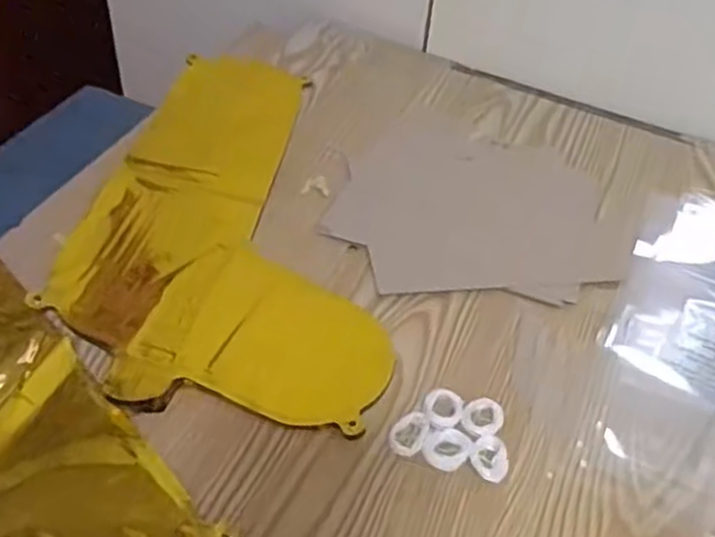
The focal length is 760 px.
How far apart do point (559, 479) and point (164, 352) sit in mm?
260

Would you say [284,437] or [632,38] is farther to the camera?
[632,38]

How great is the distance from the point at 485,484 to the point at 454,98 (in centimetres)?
42.1

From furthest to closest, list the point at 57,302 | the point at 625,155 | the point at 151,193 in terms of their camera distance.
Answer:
the point at 625,155
the point at 151,193
the point at 57,302

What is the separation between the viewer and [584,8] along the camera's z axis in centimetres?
73.5

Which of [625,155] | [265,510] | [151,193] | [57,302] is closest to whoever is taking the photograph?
[265,510]

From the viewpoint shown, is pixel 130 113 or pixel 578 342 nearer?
pixel 578 342

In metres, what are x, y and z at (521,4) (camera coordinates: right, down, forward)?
(0.162, -0.261, 0.751)

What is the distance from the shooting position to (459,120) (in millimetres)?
718

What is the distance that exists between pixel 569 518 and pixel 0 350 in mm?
368

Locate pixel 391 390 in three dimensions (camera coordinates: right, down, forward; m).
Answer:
(0.022, 0.079, 0.493)

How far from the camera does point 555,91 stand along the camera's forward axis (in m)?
0.774

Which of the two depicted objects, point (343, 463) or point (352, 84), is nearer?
point (343, 463)

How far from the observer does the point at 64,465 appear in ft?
1.435

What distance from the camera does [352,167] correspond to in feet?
2.162

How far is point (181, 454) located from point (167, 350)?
7.7 centimetres

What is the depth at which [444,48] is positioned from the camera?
800 mm

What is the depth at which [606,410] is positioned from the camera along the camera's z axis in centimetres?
49.8

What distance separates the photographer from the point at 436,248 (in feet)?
1.992

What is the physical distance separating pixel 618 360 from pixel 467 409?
124 millimetres

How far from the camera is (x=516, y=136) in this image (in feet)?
2.338

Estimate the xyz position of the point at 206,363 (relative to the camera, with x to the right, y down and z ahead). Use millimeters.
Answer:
(-99, 62, 495)

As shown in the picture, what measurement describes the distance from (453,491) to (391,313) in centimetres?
14.5
